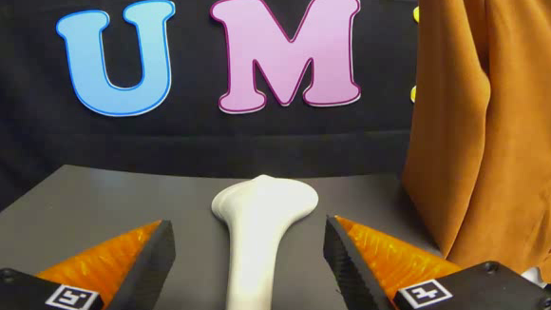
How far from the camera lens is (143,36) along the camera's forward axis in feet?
2.14

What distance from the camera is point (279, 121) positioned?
2.488 feet

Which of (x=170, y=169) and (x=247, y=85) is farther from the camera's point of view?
(x=170, y=169)

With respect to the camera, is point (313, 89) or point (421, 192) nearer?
point (421, 192)

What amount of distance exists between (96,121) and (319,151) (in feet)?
2.00

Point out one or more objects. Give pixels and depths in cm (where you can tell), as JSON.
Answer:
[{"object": "grey table", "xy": [90, 214], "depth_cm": 37.1}, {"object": "white garment steamer", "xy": [252, 271], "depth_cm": 23.7}, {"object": "orange-brown buttoned shirt", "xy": [522, 71]}]

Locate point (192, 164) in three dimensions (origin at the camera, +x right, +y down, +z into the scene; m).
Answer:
(-0.221, 0.033, 0.820)

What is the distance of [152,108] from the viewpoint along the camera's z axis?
74.7 centimetres

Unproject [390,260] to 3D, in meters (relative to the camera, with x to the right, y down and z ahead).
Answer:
(0.045, 0.049, 0.111)

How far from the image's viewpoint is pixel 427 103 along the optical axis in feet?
0.88

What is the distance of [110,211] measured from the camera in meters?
0.38

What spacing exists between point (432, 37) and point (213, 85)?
1.904 feet

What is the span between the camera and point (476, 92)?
0.20 meters

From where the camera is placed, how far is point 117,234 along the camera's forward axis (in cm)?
34.4

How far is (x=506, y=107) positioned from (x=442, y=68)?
0.08 metres

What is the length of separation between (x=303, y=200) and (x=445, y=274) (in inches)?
9.23

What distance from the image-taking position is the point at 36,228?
32.1cm

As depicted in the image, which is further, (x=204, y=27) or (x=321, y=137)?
(x=321, y=137)
